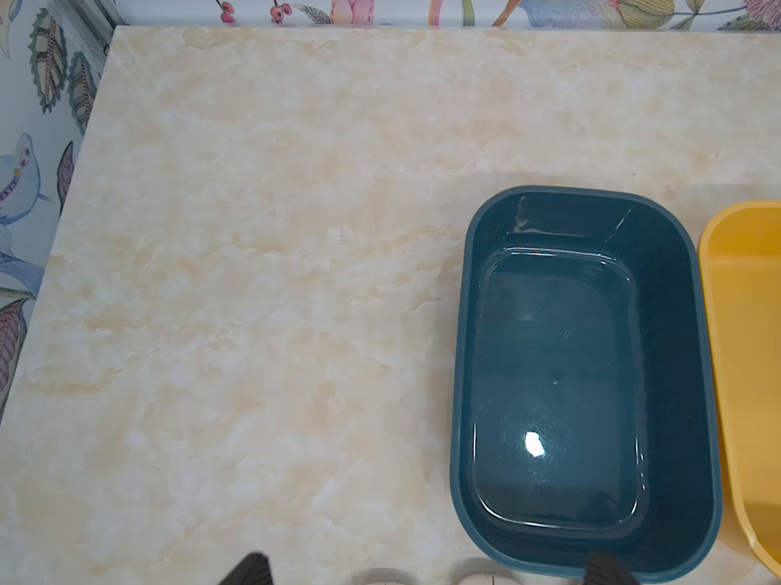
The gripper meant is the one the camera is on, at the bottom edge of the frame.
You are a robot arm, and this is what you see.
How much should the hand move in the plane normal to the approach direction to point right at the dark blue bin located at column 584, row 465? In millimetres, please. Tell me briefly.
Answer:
The gripper should go 115 mm right and 133 mm down.
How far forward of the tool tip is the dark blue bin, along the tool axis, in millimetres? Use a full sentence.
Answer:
Counting only the direction the gripper points, the dark blue bin is ahead of the jaw tips by 180 mm.
